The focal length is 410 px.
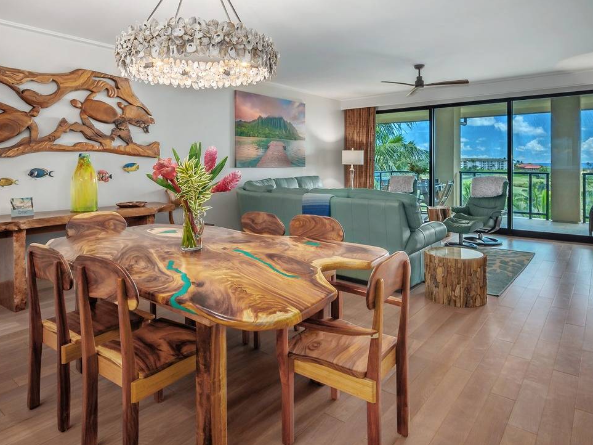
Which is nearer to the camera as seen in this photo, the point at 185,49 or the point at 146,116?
the point at 185,49

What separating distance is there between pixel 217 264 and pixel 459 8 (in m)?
2.97

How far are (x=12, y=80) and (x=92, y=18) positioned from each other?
88cm

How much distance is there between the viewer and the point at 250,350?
2.56 meters

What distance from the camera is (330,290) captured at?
1.42 metres

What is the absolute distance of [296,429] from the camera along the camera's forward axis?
177 centimetres

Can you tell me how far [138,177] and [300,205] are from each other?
1873mm

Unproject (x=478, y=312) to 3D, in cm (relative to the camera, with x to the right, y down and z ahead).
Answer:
(141, 70, 321)

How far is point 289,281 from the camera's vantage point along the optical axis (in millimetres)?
1511

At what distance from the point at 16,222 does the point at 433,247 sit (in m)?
3.53

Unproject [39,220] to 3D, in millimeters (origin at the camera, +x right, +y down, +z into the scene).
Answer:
(-2075, -12, 3297)

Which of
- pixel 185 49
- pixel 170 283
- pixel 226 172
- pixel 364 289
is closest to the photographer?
pixel 170 283

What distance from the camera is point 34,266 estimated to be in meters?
1.71

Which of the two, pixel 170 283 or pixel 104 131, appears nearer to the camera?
pixel 170 283

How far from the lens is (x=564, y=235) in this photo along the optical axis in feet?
19.9

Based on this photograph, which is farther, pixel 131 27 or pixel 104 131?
pixel 104 131

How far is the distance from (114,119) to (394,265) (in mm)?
3797

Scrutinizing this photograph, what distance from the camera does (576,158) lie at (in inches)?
232

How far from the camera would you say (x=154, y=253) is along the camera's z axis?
196 cm

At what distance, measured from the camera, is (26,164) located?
370cm

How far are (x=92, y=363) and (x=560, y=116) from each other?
21.8ft

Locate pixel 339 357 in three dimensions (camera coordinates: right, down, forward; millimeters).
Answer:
(162, 509, 1548)

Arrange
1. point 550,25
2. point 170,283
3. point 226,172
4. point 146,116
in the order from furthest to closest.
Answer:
point 226,172 > point 146,116 > point 550,25 > point 170,283
